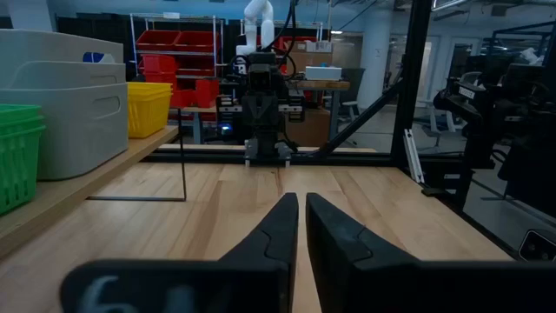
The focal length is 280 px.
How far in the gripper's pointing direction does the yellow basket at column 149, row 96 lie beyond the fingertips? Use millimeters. 315 mm
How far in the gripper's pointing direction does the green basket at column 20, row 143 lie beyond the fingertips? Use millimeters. 90 mm
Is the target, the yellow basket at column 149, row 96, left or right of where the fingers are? left
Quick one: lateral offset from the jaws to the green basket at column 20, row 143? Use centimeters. left: 19.3 cm
